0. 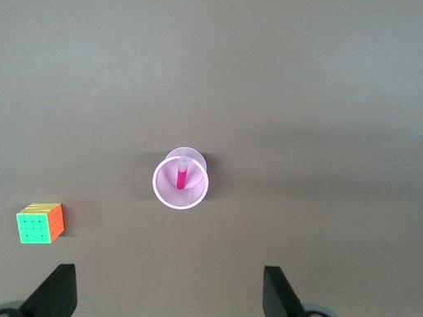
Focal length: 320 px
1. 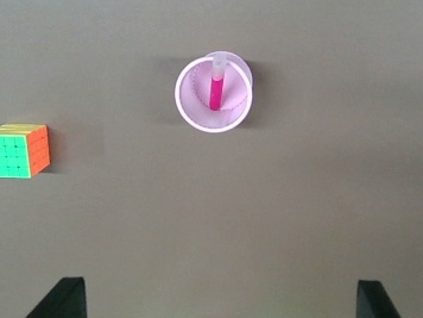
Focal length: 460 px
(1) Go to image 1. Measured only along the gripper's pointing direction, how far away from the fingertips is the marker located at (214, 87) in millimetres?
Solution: 422 millimetres
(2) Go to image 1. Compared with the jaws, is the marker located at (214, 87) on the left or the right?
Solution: left
